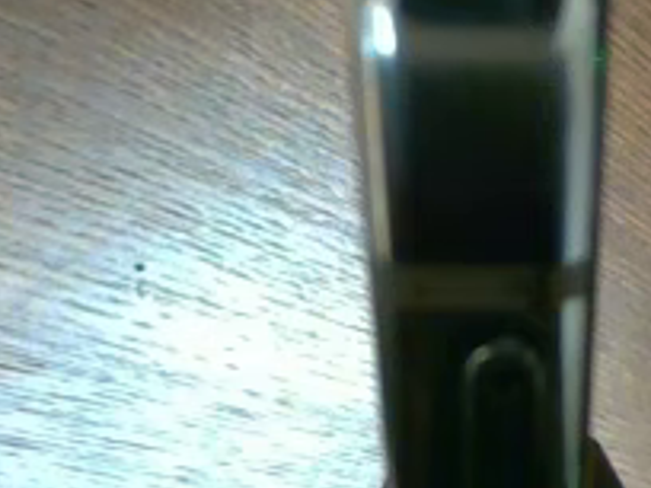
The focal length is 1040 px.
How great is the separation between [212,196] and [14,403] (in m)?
0.055

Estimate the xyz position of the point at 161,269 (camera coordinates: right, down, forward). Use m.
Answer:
(-0.030, 0.004, 0.208)

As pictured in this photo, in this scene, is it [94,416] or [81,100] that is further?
[94,416]

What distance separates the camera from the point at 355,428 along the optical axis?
0.253 m

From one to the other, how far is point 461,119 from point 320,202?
16.1cm

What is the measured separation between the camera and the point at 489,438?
0.060m

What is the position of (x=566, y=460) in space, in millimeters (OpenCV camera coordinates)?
(14, 13, 61)

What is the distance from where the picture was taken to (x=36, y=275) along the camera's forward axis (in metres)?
0.200

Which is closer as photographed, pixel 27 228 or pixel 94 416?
pixel 27 228

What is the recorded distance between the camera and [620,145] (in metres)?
0.230

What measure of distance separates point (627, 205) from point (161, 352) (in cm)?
11.0

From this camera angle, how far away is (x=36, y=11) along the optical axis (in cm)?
17.1

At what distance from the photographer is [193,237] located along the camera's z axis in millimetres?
206

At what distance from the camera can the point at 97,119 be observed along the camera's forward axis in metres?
0.185

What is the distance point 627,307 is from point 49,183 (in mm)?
148

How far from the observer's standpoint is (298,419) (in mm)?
244

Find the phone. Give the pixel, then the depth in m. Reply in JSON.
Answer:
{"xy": [483, 94], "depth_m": 0.050}
